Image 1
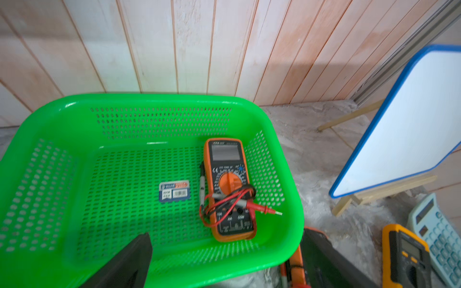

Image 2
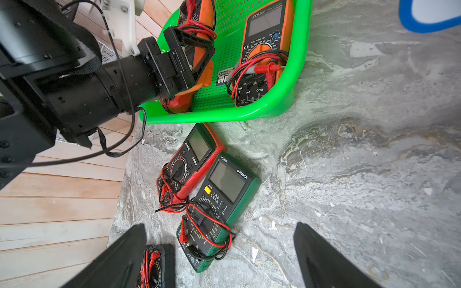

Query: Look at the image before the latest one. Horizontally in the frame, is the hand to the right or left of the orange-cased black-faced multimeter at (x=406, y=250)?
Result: Left
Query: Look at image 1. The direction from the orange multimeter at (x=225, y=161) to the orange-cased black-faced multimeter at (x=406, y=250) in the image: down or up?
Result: Down
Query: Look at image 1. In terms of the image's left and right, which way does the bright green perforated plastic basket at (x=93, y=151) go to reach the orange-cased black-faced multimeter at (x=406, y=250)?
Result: Right
